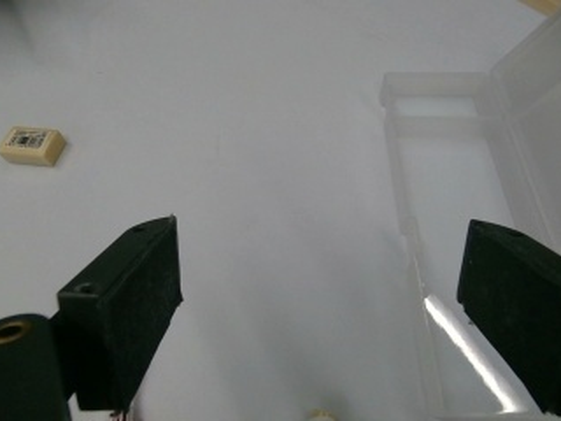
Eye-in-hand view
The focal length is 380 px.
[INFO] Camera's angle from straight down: 31 deg
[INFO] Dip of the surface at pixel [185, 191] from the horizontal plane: 0 deg
